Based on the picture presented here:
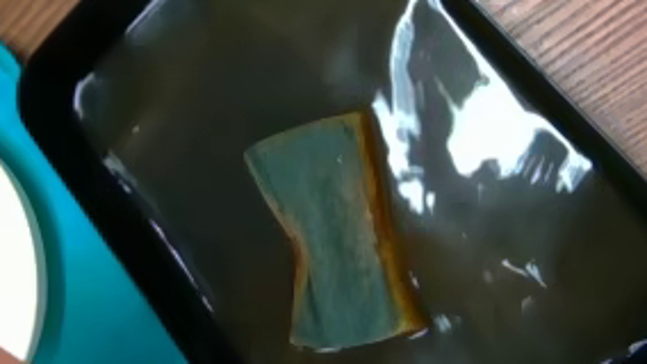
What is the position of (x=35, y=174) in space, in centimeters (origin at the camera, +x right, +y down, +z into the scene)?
(-15.5, -0.4, 38.2)

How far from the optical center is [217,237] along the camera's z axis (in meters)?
0.348

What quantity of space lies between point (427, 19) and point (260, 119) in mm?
86

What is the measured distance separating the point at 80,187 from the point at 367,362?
6.20 inches

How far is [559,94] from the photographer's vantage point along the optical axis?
294 mm

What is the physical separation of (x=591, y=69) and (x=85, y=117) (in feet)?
0.771

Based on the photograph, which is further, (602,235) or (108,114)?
(108,114)

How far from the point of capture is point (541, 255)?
306 mm

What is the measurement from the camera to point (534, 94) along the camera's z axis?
30.7cm

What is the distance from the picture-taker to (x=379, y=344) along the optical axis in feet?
1.066

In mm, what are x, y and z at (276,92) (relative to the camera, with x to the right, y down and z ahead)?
(-22, -41, 339)

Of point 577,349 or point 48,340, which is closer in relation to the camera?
point 577,349

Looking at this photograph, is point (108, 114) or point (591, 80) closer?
point (591, 80)

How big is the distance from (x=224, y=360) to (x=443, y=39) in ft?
0.571

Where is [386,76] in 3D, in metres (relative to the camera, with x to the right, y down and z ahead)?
(0.026, -0.046, 0.324)

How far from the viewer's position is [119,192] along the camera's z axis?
359 mm

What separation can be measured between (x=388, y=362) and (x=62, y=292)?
0.571 ft

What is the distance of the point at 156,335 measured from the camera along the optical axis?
0.362m

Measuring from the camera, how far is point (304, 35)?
0.335 m

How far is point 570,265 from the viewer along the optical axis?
0.303 metres

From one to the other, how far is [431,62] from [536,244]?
0.281 feet
